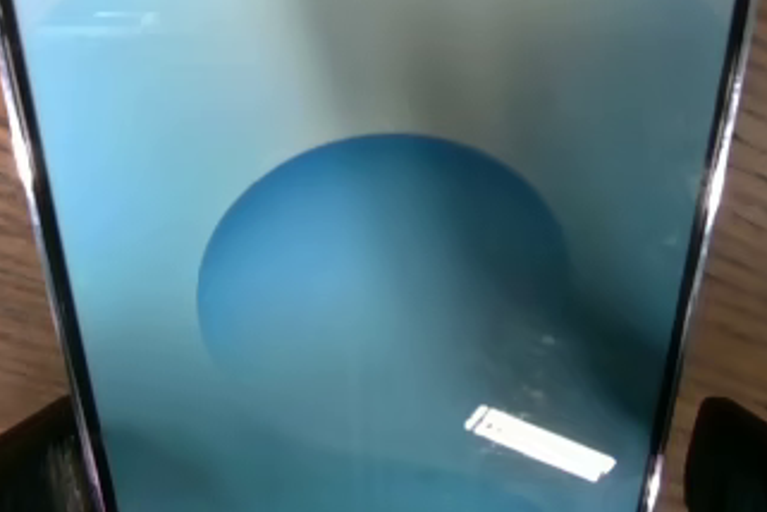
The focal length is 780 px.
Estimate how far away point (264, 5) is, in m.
0.071
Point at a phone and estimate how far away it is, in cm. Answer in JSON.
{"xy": [373, 53], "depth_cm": 7.3}
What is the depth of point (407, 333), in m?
0.085
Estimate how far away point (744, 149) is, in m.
0.091
